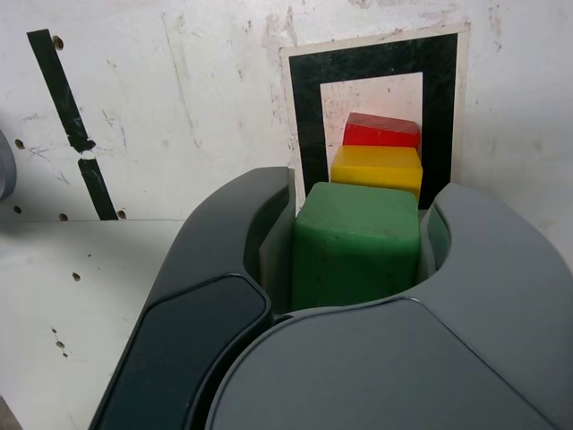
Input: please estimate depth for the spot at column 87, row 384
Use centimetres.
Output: Roughly 44 cm
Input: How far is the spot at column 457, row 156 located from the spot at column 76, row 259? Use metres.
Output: Roughly 0.35 m
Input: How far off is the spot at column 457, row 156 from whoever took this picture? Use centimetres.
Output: Roughly 22 cm
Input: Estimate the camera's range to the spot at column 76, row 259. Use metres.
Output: Roughly 0.34 m
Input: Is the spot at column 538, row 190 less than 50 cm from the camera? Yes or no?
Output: Yes
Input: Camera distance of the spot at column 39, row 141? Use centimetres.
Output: Roughly 29 cm
